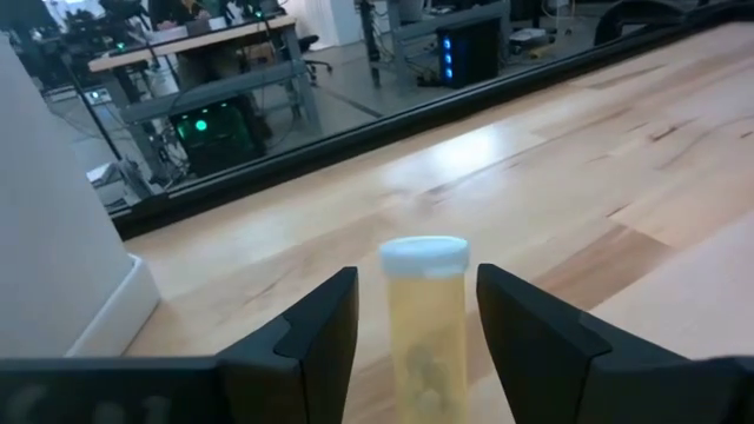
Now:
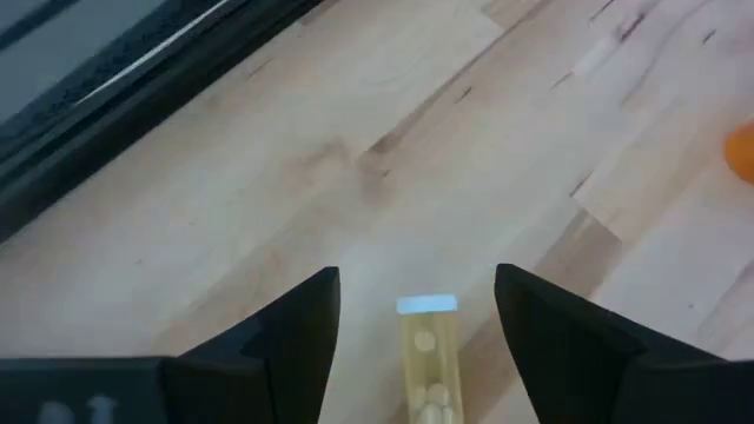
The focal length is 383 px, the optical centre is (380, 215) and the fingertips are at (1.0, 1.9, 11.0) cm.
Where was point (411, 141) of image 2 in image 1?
[462, 188]
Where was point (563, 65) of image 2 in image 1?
[599, 152]
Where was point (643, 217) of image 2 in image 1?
[694, 231]
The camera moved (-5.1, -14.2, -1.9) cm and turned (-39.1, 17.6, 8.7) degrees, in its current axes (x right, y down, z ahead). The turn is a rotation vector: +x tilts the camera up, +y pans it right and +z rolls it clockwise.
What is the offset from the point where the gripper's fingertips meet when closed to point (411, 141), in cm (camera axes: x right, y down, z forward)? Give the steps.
Match in image 1: (462, 188)
Lens distortion: small
With the camera's turn undone = (462, 188) rotated by (39.1, -17.6, -8.7) degrees = (313, -149)
Disparity in y = -149 − 141 = -290 px
Pixels from centre = -149 − 215 = -364 px
Depth = (focal length × move down − pixels from centre × move ahead) / disparity = (383 × (-14.2) − (-364) × (-1.9)) / (-290) = (-5438.6 − 691.6) / (-290) = -6130.2 / (-290) = 21.1 cm
Right of the camera = (x − centre x) × depth / focal length = (411 − 380) × 21.1 / 383 = 1.7 cm
Down from the camera = (y − centre y) × depth / focal length = (141 − 215) × 21.1 / 383 = -4.1 cm
From the fingertips = (right, down, depth) − fingertips = (1.7, -4.1, 21.1) − (1.0, 1.9, 11.0) = (0.7, -6.0, 10.1) cm
If I closed now, would that point be between the fingertips? no
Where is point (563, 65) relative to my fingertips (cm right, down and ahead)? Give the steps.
Match in image 1: (599, 152)
Lens distortion: small
With the camera's turn undone = (599, 152) rotated by (39.1, -17.6, -8.7) degrees = (484, -218)
Disparity in y = -218 − 65 = -283 px
Pixels from centre = -218 − 215 = -433 px
Depth = (focal length × move down − pixels from centre × move ahead) / disparity = (383 × (-14.2) − (-433) × (-1.9)) / (-283) = (-5438.6 − 822.7) / (-283) = -6261.3 / (-283) = 22.1 cm
Right of the camera ≈ 10.7 cm
Down from the camera ≈ -8.8 cm
From the fingertips = (right, down, depth) − fingertips = (10.7, -8.8, 22.1) − (1.0, 1.9, 11.0) = (9.7, -10.7, 11.1) cm
If I closed now, would that point be between the fingertips? no
